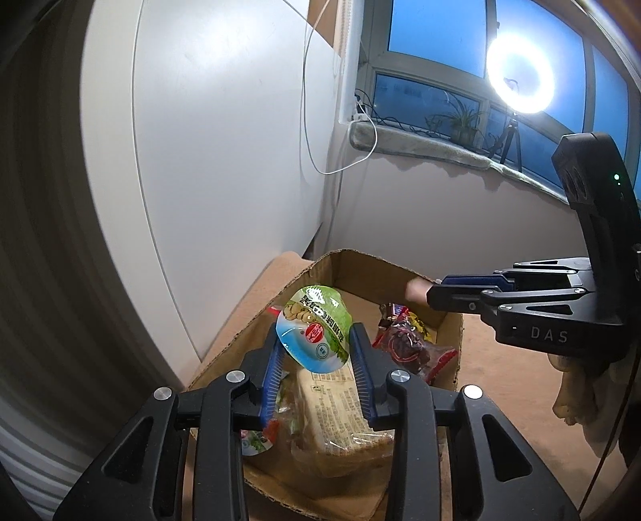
Taking depth into account, the surface at (172, 378) and the surface at (304, 350) are 178 mm apart.
From the viewpoint of this photo, the surface at (304, 350) is 102 mm away.
The range from the camera to the surface at (411, 218) is 705 mm.
Judging by eye, the surface at (248, 151) is 245 mm from the camera.
The estimated depth of the surface at (368, 112) from the camera is 871 mm.
From the surface at (368, 112) to the surface at (499, 199) it is 628 mm.
